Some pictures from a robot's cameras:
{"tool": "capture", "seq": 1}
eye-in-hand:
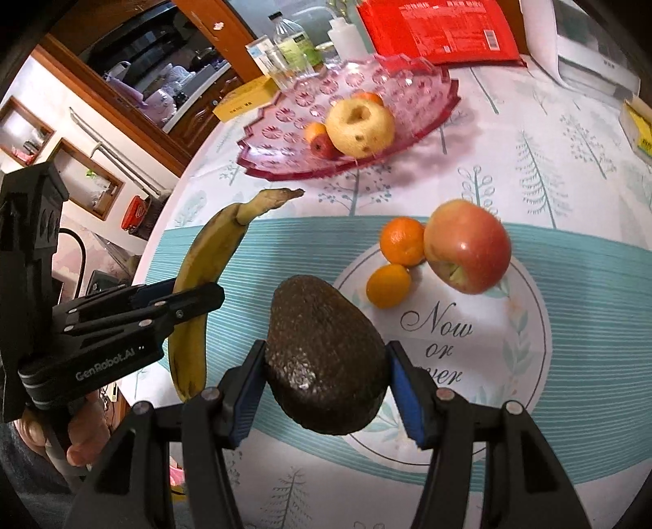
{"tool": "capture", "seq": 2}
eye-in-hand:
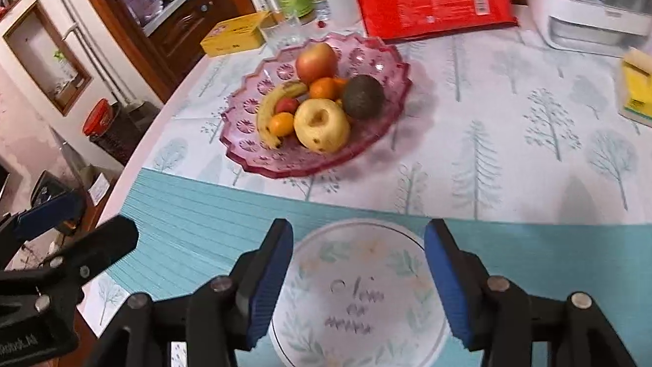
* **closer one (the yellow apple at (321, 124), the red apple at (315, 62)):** the yellow apple
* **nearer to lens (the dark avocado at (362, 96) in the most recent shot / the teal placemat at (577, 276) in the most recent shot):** the teal placemat
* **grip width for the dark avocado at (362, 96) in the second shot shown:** 0.055m
